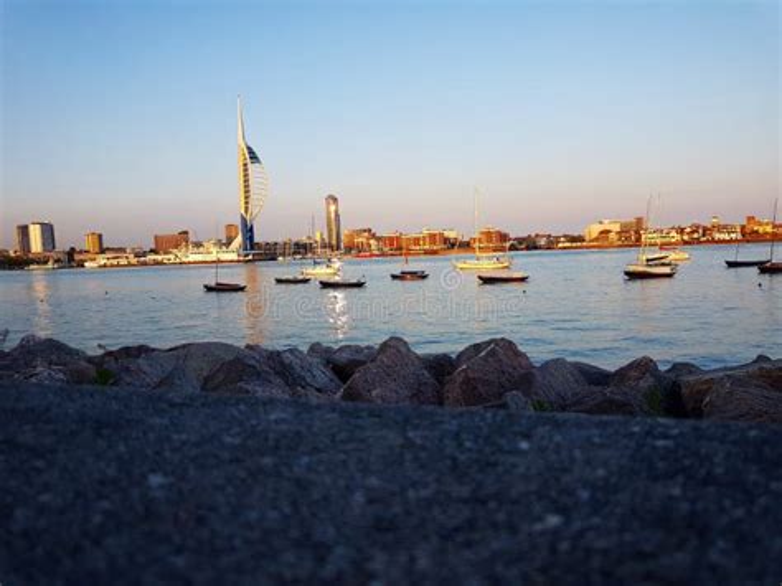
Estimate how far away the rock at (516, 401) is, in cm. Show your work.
Edge pixels: (502, 401), (530, 401)
Physical span ~ 28.6 cm
Span in pixels = 530 - 502 = 28 px
Focal length ~ 660 px
Distance = focal length * physical span / span in pixels = 660 * 28.6 / 28 = 674.1 cm
